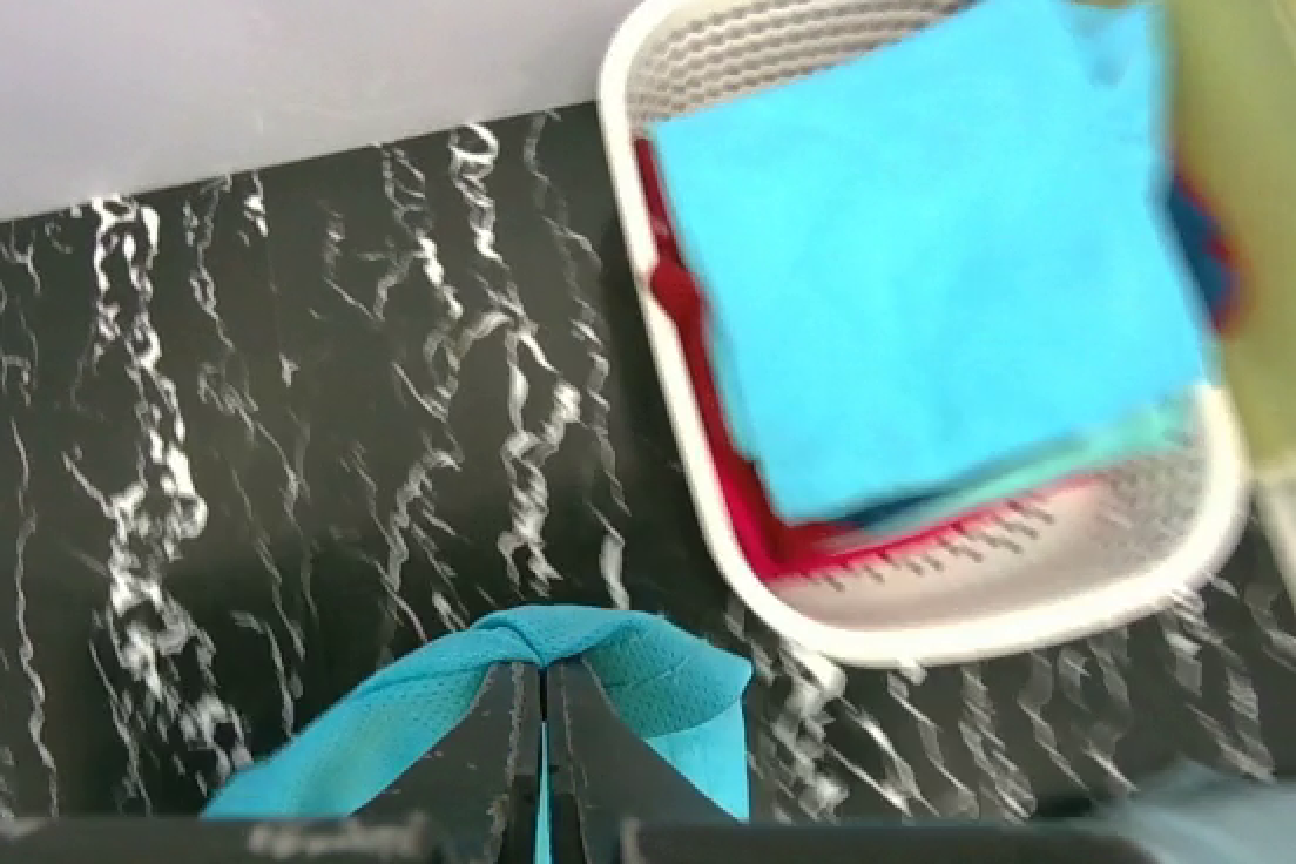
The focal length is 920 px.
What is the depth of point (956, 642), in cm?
39.1
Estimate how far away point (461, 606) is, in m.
0.489
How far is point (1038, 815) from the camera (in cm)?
45.8
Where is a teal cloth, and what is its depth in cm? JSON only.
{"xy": [923, 228], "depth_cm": 41.5}
